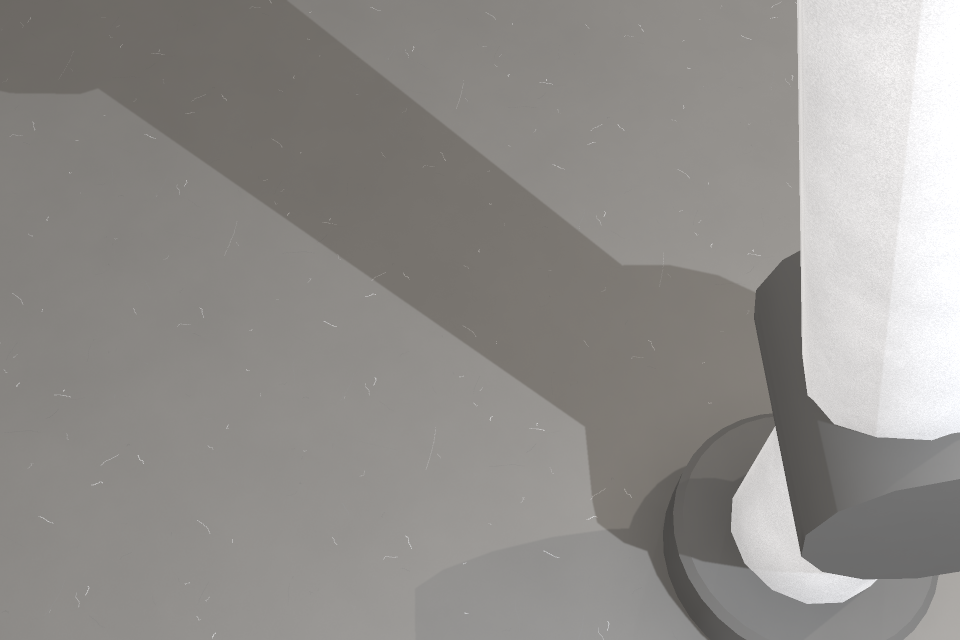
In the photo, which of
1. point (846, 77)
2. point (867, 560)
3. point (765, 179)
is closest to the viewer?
point (846, 77)

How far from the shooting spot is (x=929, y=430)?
39.0 centimetres

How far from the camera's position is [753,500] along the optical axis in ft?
1.73

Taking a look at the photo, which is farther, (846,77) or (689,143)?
(689,143)

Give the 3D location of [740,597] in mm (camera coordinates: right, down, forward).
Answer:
(123, 131, 544)

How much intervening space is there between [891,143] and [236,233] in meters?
0.48

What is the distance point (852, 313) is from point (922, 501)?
93 millimetres

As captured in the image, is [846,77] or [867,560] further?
[867,560]

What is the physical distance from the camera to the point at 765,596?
54.5 centimetres

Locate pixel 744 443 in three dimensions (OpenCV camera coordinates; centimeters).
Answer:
(13.5, 6.3, 58.8)

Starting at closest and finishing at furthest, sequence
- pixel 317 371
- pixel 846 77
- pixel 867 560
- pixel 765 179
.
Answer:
pixel 846 77 → pixel 867 560 → pixel 317 371 → pixel 765 179

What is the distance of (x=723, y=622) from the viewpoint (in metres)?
0.54

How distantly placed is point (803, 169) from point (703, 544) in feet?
0.90

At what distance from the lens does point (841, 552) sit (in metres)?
0.44

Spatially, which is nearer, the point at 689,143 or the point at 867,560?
the point at 867,560

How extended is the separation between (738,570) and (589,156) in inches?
11.48

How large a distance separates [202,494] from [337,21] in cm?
35.1

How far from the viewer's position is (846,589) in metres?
0.53

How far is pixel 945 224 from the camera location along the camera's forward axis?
0.29 meters

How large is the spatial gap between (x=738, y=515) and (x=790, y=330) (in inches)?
5.24

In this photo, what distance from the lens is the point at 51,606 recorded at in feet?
1.84

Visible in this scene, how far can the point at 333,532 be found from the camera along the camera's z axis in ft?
1.93

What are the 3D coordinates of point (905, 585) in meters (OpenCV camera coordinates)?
(0.204, 0.127, 0.552)
